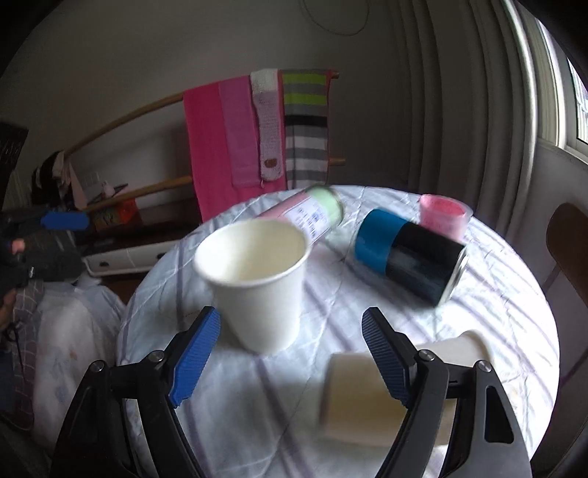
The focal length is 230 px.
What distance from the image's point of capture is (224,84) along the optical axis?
81.3 cm

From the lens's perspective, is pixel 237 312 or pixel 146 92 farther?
pixel 146 92

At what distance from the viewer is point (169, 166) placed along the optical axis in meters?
1.27

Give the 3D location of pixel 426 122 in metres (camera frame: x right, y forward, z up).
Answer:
(0.639, 0.790, 0.603)

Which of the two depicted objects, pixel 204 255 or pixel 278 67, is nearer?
pixel 204 255

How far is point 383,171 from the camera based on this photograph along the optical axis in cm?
126.8

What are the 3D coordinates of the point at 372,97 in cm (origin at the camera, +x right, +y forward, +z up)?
(48.6, 104.7, 91.1)

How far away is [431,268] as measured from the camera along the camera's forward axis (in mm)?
166

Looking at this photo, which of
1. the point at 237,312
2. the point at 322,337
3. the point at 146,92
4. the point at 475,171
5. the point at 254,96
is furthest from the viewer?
the point at 146,92

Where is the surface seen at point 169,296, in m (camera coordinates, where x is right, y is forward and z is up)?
(-0.133, 0.223, -0.049)

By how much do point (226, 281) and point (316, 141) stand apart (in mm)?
1011

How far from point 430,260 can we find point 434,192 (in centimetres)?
100.3

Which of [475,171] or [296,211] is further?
[475,171]

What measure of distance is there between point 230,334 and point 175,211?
132.9 cm

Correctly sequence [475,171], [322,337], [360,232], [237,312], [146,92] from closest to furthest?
[237,312], [322,337], [360,232], [475,171], [146,92]

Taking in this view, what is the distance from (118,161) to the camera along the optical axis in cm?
118.8

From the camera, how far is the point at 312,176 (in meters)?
1.04

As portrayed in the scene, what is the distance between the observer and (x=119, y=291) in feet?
4.17

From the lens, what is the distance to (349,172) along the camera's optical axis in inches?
50.39

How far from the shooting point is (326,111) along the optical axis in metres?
0.89

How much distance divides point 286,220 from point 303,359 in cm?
13.0

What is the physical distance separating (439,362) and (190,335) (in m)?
0.10

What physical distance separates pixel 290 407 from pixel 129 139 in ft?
5.66
